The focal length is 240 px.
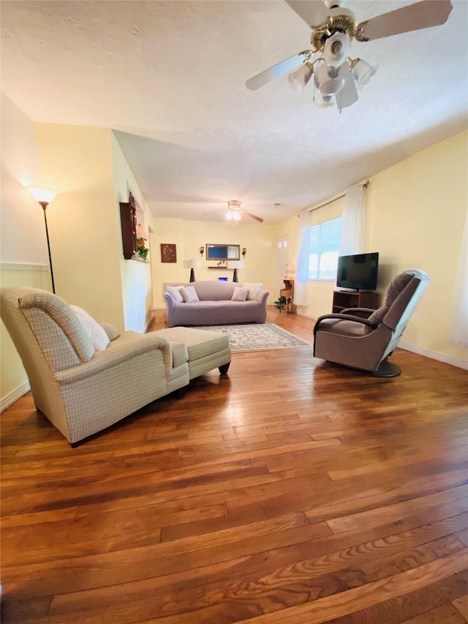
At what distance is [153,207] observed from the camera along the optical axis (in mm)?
5484

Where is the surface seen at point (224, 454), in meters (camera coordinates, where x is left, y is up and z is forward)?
(0.06, -0.84, 1.40)

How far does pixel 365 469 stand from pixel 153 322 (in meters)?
4.52

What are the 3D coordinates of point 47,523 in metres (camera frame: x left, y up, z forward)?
(0.80, -0.91, 1.01)

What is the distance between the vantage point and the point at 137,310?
3.72 meters

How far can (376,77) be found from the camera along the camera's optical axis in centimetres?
183

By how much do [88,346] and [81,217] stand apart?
6.05ft

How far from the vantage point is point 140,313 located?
156 inches

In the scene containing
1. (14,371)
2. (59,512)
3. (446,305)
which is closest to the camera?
(59,512)

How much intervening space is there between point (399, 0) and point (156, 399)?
9.48 ft

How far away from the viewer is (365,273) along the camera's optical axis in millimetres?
3617

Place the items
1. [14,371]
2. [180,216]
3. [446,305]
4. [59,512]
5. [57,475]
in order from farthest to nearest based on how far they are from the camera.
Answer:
[180,216], [446,305], [14,371], [57,475], [59,512]

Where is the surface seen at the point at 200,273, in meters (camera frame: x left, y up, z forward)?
(1.00, 1.17, 7.14)

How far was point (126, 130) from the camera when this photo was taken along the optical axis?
2498 mm

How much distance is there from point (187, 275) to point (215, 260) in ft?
3.13

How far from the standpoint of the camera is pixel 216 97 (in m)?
2.00

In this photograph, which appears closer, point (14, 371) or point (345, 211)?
point (14, 371)

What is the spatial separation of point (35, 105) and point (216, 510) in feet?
11.2

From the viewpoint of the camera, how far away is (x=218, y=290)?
5.50m

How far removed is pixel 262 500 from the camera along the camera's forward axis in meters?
1.12

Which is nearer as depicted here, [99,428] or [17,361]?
[99,428]

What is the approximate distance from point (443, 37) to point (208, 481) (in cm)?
303
